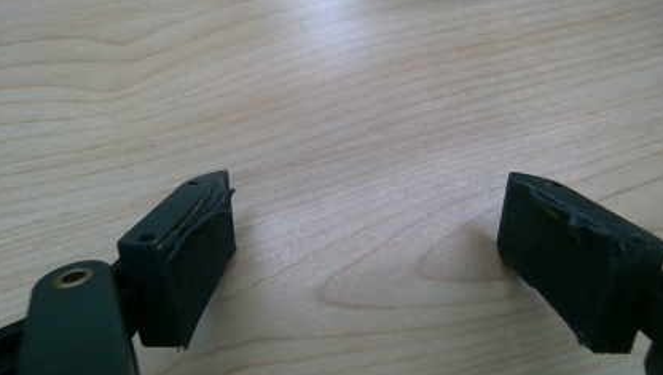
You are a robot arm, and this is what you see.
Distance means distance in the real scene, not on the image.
straight-line distance the spot at x=450, y=248 to the spot at x=564, y=315: 3.7 centimetres
range to the spot at x=357, y=150: 11.7 centimetres
straight-line distance the spot at x=569, y=203 to the spot at x=498, y=203: 4.0 centimetres
dist the spot at x=357, y=150 to the spot at x=536, y=157: 6.0 centimetres
